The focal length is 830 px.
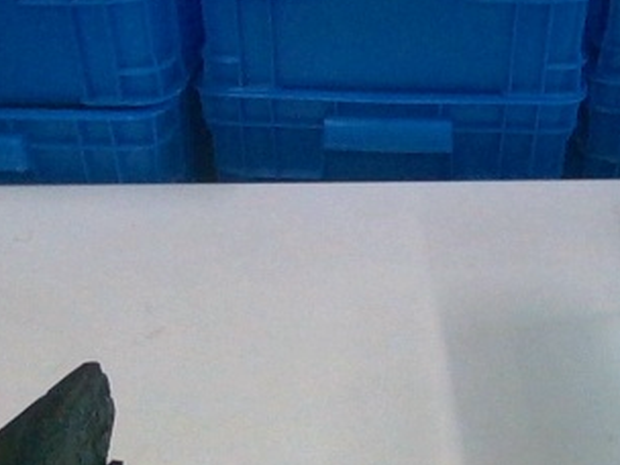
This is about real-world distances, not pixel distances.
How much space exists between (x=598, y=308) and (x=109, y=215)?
34.3cm

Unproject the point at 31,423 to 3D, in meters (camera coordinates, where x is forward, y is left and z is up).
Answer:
(0.091, 0.029, -0.020)

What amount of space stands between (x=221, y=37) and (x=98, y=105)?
4.09 inches

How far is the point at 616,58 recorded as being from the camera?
65.0cm

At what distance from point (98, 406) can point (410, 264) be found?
17.72 inches

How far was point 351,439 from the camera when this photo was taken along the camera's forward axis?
420mm

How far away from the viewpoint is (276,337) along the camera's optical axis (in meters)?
0.49

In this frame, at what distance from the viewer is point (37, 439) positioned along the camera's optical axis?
8.9 centimetres

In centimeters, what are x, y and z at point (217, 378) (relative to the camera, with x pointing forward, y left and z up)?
(46.4, 5.0, -8.0)

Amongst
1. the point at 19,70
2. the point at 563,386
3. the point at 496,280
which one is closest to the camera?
the point at 563,386

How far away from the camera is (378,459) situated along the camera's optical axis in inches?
16.02

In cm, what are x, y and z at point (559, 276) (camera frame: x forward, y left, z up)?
(51.9, -16.0, -2.8)

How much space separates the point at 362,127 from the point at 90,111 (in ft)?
0.67

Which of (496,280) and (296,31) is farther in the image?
(296,31)

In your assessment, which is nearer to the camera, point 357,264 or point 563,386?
point 563,386

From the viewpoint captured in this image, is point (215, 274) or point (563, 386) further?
point (215, 274)

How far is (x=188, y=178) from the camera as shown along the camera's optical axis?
0.70 m

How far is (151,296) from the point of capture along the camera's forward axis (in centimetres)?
52.9

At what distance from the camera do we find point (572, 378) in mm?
443

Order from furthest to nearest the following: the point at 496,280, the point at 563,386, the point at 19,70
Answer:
the point at 19,70
the point at 496,280
the point at 563,386

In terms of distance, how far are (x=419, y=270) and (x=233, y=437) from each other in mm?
173

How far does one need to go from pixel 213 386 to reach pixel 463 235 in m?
0.21

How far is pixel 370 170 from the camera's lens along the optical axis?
2.224 ft
